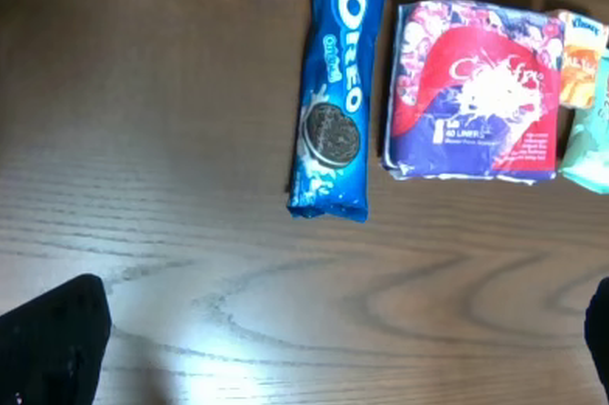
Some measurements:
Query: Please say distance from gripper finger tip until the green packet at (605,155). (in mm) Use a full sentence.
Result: Right now, the green packet at (605,155) is 387 mm from the gripper tips.
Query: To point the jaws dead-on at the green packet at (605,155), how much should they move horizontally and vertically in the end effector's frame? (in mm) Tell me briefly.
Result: You'd move 215 mm right and 132 mm down.
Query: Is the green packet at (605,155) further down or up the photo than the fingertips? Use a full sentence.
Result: In the photo, the green packet at (605,155) appears further up.
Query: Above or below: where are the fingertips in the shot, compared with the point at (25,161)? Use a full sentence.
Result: The fingertips appear below the point at (25,161) in the shot.
